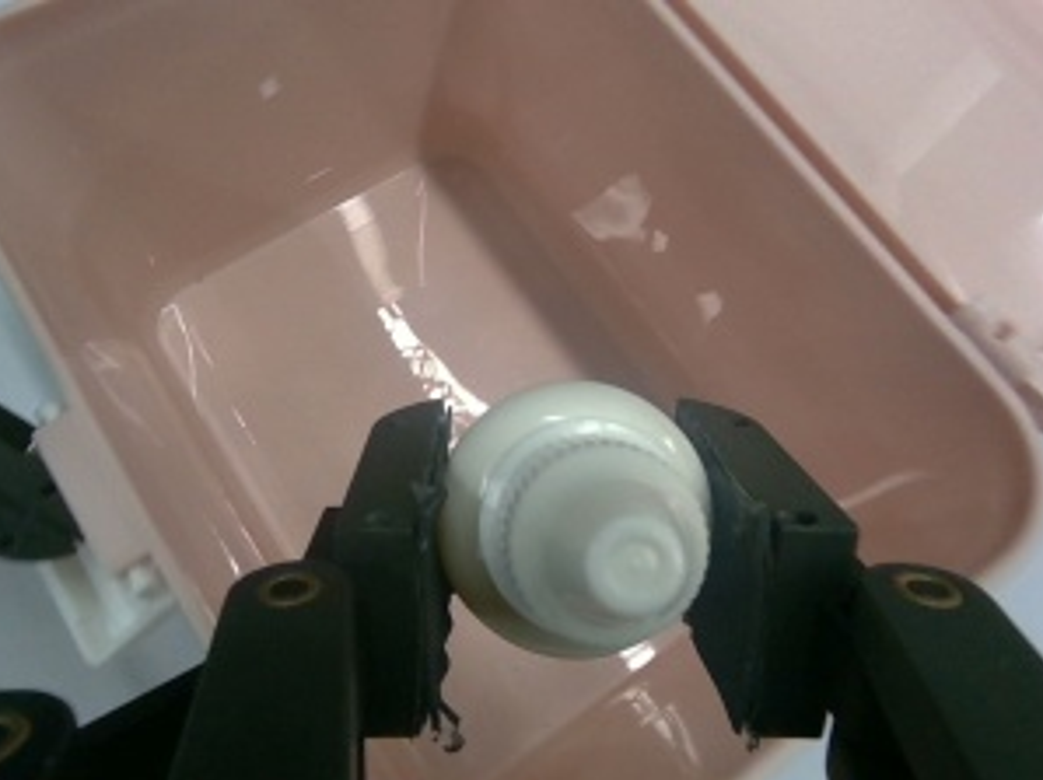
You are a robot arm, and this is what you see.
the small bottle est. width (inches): 1.1
